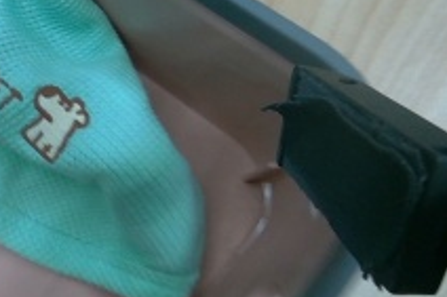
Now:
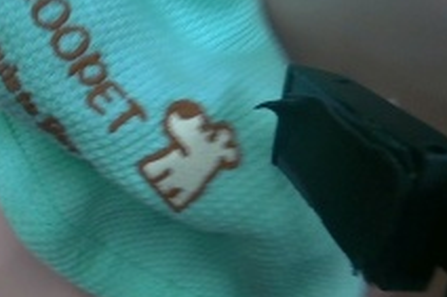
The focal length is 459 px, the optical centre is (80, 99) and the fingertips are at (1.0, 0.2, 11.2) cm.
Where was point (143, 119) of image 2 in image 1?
[20, 99]
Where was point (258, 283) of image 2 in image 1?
[116, 214]
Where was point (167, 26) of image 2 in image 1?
[44, 44]
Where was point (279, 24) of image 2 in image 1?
[125, 37]
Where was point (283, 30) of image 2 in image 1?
[128, 40]
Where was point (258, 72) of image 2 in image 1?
[108, 67]
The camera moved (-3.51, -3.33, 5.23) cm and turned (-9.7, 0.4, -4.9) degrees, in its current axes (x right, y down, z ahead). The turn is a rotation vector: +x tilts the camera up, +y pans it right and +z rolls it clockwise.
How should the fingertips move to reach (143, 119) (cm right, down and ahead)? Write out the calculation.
Match in image 1: (20, 99)
Lens distortion: small
With the camera's turn undone = (20, 99) rotated by (9.7, -0.4, 4.9) degrees = (19, 15)
Parallax in x = 19 - 143 = -124 px
Pixels from centre = 19 - 80 = -61 px
Depth = (focal length * move right - pixels from centre * move ahead) / parallax = (459 * (-3.51) - (-61) * 5.23) / (-124) = (-1611.09 - (-319.03)) / (-124) = -1292.06 / (-124) = 10.4 cm
Right of the camera = (x - centre x) * depth / focal length = (143 - 80) * 10.4 / 459 = 1.4 cm
Down from the camera = (y - centre y) * depth / focal length = (119 - 99) * 10.4 / 459 = 0.5 cm
From the fingertips = (right, down, depth) - fingertips = (1.4, 0.5, 10.4) - (1.0, 0.2, 11.2) = (0.4, 0.3, -0.8) cm
Is that point where the fingertips would close? yes
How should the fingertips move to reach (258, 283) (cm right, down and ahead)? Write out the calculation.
Match in image 1: (116, 214)
Lens distortion: small
With the camera's turn undone = (116, 214) rotated by (9.7, -0.4, 4.9) degrees = (105, 137)
Parallax in x = 105 - 258 = -153 px
Pixels from centre = 105 - 80 = 25 px
Depth = (focal length * move right - pixels from centre * move ahead) / parallax = (459 * (-3.51) - 25 * 5.23) / (-153) = (-1611.09 - 130.75) / (-153) = -1741.84 / (-153) = 11.4 cm
Right of the camera = (x - centre x) * depth / focal length = (258 - 80) * 11.4 / 459 = 4.4 cm
Down from the camera = (y - centre y) * depth / focal length = (283 - 99) * 11.4 / 459 = 4.6 cm
From the fingertips = (right, down, depth) - fingertips = (4.4, 4.6, 11.4) - (1.0, 0.2, 11.2) = (3.4, 4.4, 0.2) cm
Is that point where the fingertips would close? no
